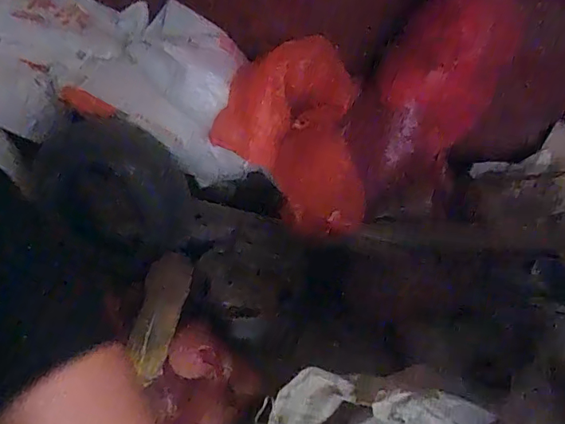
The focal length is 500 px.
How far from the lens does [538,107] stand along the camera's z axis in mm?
1497

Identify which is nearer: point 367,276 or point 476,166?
point 367,276

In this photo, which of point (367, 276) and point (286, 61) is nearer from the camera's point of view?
point (286, 61)

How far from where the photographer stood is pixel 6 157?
1547 mm

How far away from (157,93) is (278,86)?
44.9 centimetres

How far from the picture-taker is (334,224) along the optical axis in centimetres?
143.3

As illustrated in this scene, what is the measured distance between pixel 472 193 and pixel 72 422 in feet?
5.564

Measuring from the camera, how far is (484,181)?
172.8cm

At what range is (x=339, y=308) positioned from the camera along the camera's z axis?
1.496 meters

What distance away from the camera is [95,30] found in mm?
1674

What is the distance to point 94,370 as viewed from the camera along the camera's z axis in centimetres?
29.9

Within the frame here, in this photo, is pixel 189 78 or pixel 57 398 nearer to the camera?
pixel 57 398

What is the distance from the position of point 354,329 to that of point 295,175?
19.40 inches

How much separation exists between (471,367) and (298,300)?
1.649 ft

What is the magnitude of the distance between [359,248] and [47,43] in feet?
4.026

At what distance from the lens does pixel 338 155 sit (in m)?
1.378

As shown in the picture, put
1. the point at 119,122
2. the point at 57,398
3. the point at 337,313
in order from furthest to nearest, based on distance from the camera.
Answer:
the point at 119,122 > the point at 337,313 > the point at 57,398

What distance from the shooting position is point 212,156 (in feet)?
5.213

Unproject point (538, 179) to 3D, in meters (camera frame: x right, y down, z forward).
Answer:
(0.838, -0.106, 1.634)

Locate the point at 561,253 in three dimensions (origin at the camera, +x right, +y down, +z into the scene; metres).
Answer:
(0.893, 0.131, 1.598)

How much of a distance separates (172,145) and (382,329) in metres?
0.877

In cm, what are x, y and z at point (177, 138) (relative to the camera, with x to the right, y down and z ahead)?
(-34.3, -24.1, 162.9)

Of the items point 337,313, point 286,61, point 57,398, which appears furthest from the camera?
point 337,313
